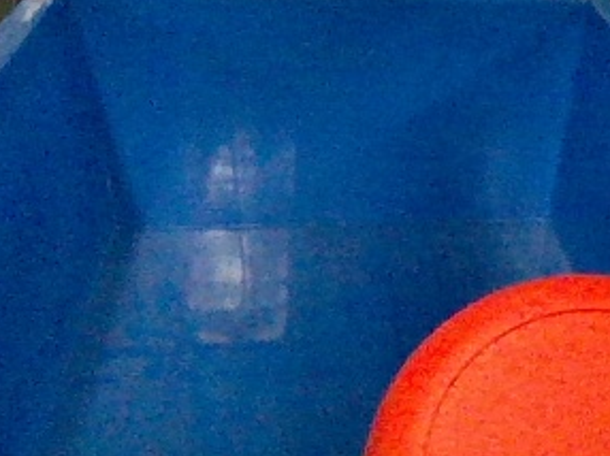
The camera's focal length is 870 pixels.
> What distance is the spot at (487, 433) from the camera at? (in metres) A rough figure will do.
The depth is 0.07 metres.
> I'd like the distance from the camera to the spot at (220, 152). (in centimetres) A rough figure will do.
Approximately 60 centimetres.
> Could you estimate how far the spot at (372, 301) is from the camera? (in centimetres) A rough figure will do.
Approximately 55 centimetres.
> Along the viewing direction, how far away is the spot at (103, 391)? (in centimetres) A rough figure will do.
That's 49 centimetres.
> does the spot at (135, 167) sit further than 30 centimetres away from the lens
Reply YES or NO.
YES
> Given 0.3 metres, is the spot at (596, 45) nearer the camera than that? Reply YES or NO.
NO
